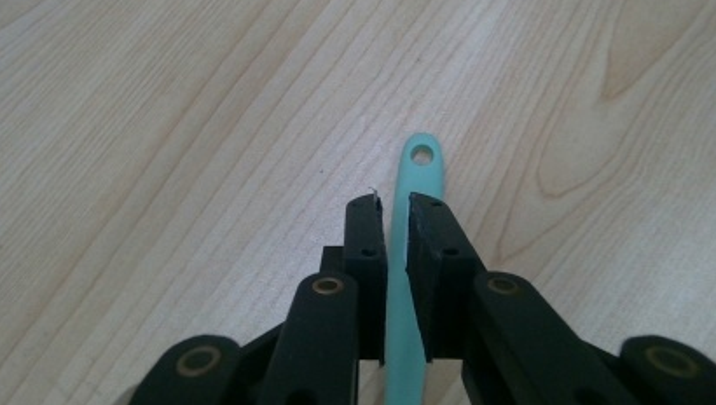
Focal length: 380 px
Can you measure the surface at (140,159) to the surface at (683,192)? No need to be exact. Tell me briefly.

The 3D distance between the surface at (140,159) and the surface at (683,192) comes to 19 cm.

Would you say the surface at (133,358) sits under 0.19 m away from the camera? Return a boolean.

true

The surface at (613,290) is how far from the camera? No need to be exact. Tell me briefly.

Along the camera's viewing axis, the surface at (613,290) is 12 cm out.

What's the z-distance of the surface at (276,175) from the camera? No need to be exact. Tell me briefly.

Seen from the camera, the surface at (276,175) lies at a depth of 14 cm.

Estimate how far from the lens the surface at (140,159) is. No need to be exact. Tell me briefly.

The surface at (140,159) sits 14 cm from the camera.

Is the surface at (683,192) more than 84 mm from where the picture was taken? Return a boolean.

true

